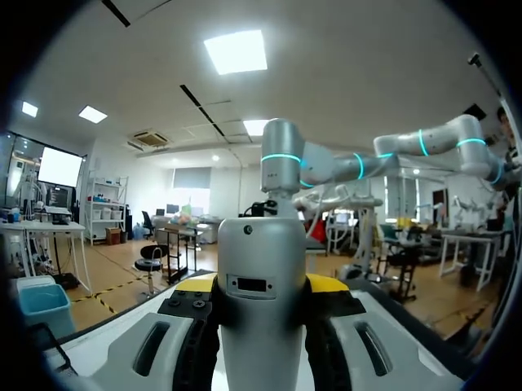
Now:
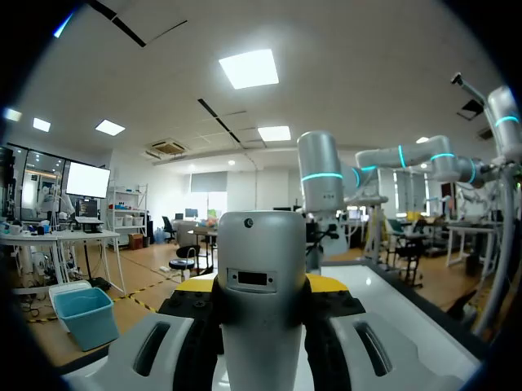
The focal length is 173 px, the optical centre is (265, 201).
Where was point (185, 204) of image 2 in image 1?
[167, 199]
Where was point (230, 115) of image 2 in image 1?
[214, 104]
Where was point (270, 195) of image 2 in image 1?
[254, 195]
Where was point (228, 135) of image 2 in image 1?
[212, 127]
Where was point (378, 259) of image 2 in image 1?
[369, 268]
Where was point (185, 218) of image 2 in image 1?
[166, 214]
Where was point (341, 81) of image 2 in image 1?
[336, 71]
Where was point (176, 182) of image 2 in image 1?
[159, 177]
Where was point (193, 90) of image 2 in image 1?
[175, 75]
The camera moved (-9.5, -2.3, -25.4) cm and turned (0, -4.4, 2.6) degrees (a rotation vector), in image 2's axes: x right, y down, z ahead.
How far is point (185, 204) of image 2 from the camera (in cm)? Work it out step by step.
Same point in image 1: (167, 199)
Lens distortion: too large to triangulate
Depth by eye ~ 551.8 cm
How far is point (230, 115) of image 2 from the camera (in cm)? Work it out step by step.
Same point in image 1: (214, 104)
Lens distortion: too large to triangulate
Depth by eye ~ 263.2 cm
